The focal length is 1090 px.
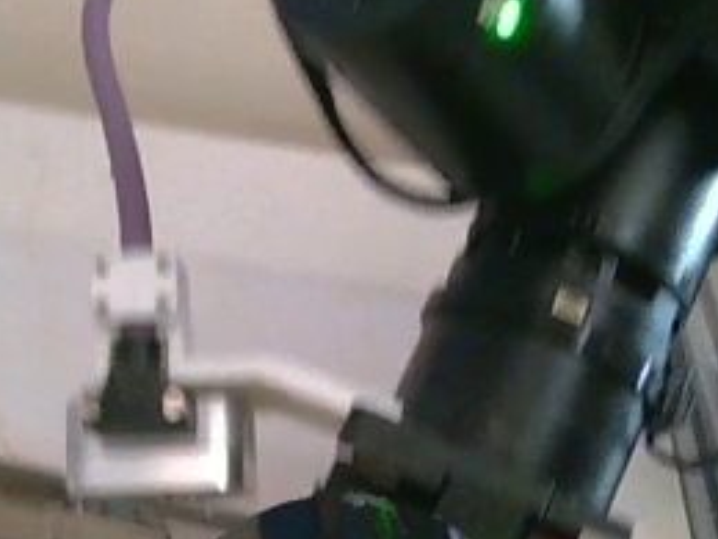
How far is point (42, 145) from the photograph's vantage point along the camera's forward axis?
2.027 feet

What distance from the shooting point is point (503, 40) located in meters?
0.197

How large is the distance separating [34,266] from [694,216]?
355 millimetres

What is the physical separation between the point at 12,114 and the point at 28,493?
0.347 metres

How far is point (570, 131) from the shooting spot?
0.706 feet

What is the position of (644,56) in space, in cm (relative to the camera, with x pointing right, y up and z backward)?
(5.6, 4.1, -22.2)

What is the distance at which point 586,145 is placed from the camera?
0.219 metres

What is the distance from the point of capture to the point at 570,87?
0.210 metres

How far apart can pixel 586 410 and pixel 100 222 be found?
0.377 m

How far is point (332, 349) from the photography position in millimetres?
489

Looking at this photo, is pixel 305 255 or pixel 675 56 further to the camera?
pixel 305 255

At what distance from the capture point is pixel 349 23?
19.8cm

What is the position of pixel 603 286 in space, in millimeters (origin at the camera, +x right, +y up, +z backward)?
(52, -4, -232)

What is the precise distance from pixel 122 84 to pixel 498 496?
0.557m

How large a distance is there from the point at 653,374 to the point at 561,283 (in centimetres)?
3.0

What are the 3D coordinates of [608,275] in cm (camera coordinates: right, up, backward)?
(5.3, -0.2, -23.3)

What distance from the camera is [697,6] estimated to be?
0.733 feet

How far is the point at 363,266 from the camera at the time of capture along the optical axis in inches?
21.76

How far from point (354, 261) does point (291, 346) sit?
8.5 cm
